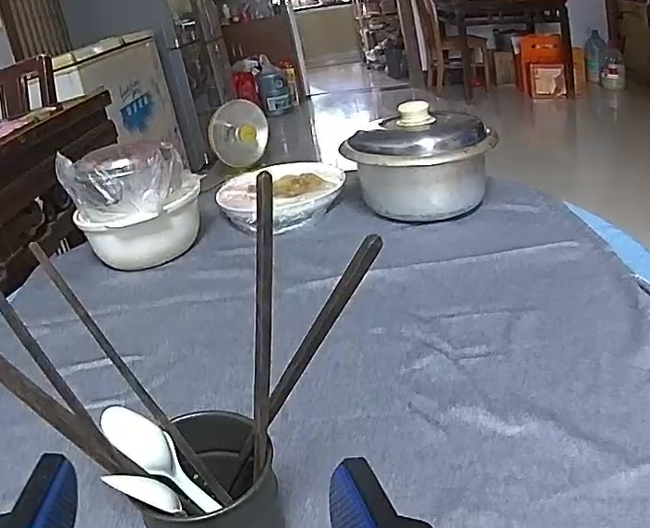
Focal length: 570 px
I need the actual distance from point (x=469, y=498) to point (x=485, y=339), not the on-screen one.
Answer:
7.0 inches
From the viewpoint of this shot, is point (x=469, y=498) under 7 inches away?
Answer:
no
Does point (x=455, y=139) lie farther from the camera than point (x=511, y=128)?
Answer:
no
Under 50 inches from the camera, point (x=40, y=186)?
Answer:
yes
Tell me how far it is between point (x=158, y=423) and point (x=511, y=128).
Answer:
127.8 inches
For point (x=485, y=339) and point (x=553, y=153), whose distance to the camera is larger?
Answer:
point (x=553, y=153)
